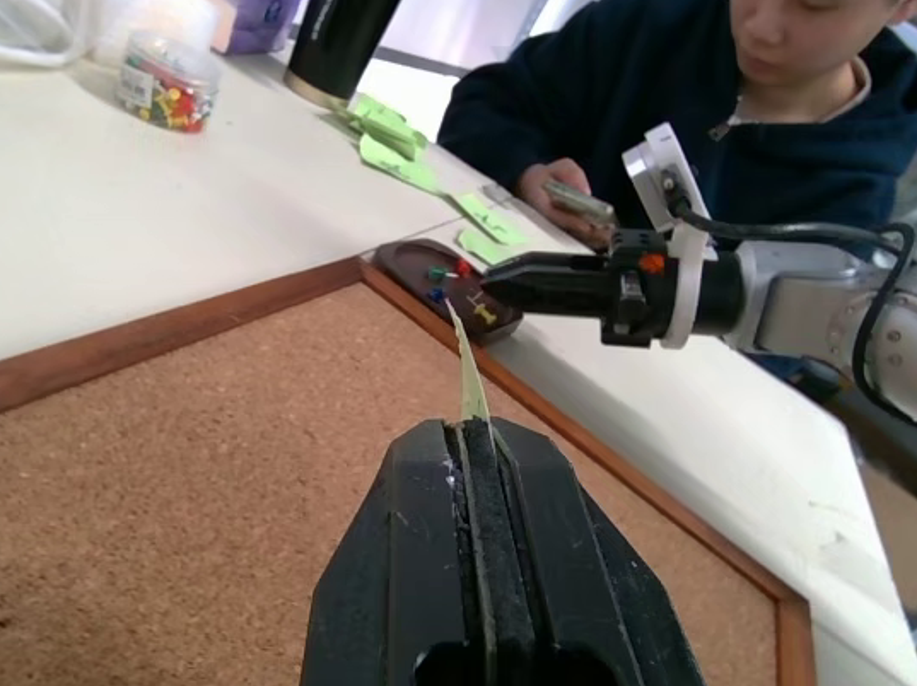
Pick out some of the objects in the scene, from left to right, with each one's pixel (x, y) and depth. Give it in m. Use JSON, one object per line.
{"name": "clear plastic jar", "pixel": [164, 82], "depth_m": 0.418}
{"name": "dark brown tray", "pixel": [408, 263], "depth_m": 0.416}

